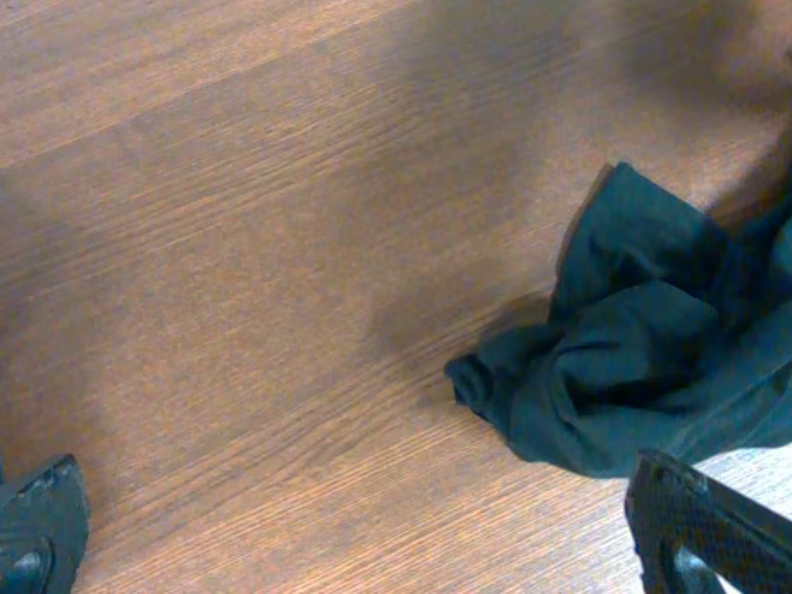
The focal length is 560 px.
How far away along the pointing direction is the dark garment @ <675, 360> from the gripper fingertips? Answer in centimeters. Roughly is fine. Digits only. 21
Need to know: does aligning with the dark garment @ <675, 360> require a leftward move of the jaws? No.
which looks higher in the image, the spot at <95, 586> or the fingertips The fingertips.
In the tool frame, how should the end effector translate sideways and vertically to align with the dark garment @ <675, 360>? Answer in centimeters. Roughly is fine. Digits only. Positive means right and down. (19, 11)
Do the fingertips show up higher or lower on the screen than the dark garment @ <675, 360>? Lower.
